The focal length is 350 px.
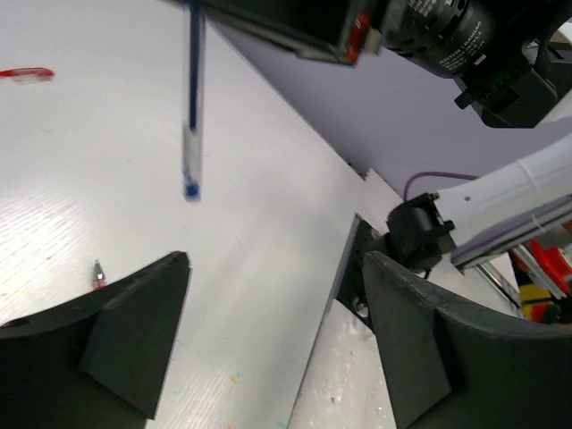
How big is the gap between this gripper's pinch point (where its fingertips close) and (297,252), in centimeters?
31.9

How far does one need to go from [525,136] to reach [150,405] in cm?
73.6

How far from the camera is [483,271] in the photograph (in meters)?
0.901

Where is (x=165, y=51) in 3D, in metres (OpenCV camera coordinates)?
(-0.183, -0.250, 0.515)

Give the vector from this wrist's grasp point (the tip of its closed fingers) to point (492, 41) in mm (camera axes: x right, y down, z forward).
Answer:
(133, -127, 67)

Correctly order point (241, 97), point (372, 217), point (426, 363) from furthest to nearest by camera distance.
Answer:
point (372, 217) > point (241, 97) > point (426, 363)

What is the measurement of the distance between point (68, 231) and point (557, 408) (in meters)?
0.330

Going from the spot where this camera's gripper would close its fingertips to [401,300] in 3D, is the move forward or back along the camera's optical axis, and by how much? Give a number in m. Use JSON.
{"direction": "back", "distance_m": 0.051}

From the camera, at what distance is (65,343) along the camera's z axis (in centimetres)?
6.9

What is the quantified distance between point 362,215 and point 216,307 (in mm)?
363

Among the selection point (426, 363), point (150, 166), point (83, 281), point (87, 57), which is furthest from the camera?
point (87, 57)

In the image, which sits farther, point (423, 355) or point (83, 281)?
point (83, 281)

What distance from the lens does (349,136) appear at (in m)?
0.740

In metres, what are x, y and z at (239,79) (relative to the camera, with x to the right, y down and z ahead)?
(-0.087, -0.245, 0.613)

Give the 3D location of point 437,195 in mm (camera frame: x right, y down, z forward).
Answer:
(191, -31, 447)

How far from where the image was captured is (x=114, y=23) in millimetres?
475

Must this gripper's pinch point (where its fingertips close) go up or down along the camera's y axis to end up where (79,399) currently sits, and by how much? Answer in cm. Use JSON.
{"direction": "down", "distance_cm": 2.2}

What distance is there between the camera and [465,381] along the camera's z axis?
6.3 centimetres

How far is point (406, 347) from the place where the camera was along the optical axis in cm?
9.5

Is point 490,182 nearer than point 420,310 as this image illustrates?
No

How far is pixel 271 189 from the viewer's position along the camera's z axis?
504 mm

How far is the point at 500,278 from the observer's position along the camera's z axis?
0.959 m

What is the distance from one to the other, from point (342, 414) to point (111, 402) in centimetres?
34.0

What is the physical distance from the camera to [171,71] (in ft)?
1.639

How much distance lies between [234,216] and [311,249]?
12.4cm

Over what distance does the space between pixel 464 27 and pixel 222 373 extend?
31.6 cm

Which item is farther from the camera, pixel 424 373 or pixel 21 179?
pixel 21 179
